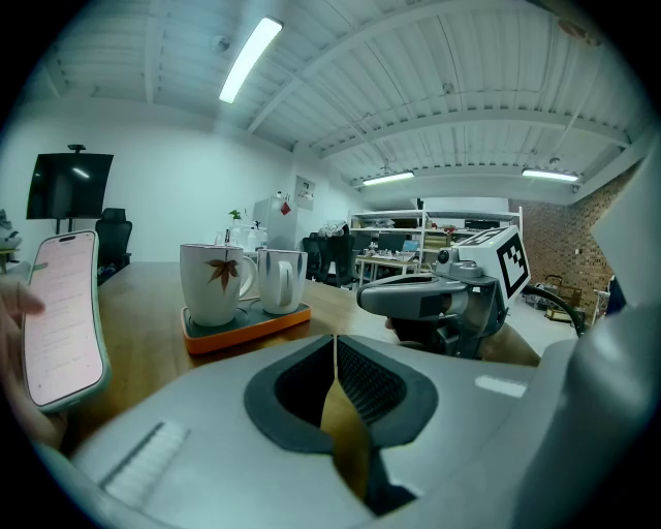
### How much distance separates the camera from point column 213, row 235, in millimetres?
2037 millimetres.

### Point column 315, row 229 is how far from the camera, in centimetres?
340.8 centimetres.

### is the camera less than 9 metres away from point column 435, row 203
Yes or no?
Yes.

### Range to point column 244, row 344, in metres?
0.159 metres.

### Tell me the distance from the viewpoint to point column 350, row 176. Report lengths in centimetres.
408.3 centimetres.

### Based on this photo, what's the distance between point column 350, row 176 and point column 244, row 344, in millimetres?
4687 millimetres.

